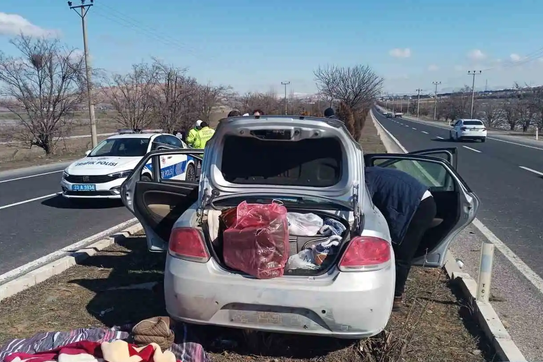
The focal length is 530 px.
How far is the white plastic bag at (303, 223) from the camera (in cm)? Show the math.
Endpoints: (287, 223), (323, 224)
Actual size ≈ 28.4 cm
Size in pixels = sqrt((323 - 287)^2 + (224 - 223)^2) = 36 px
Depth = focal length * actual size / size in pixels = 530 * 28.4 / 36 = 418.1 cm
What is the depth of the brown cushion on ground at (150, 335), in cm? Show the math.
Endpoints: (132, 334), (174, 334)
Actual size ≈ 31.1 cm
Size in pixels = 174 - 132 = 42 px
Depth = focal length * actual size / size in pixels = 530 * 31.1 / 42 = 392.5 cm
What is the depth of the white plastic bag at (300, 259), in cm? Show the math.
Endpoints: (286, 266), (319, 266)
Actual size ≈ 24.6 cm
Size in pixels = 319 - 286 = 33 px
Depth = focal length * actual size / size in pixels = 530 * 24.6 / 33 = 395.1 cm
